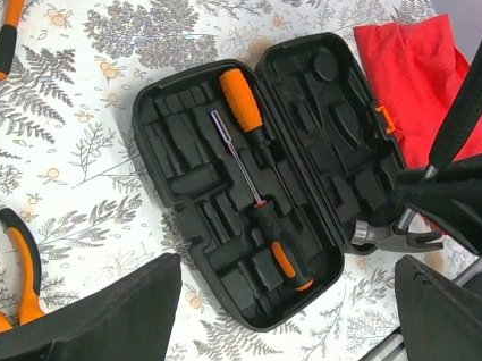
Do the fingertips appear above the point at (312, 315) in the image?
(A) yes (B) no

(A)

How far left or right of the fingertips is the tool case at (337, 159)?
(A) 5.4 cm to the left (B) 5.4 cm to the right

(B)

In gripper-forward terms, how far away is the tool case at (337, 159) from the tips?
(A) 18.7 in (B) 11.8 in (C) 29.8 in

(B)

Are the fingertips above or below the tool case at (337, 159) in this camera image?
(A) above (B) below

(B)

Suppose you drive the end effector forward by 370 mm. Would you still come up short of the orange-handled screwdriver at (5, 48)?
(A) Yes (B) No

(B)

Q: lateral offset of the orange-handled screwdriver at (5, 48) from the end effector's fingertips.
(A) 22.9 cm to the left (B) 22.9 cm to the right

(A)

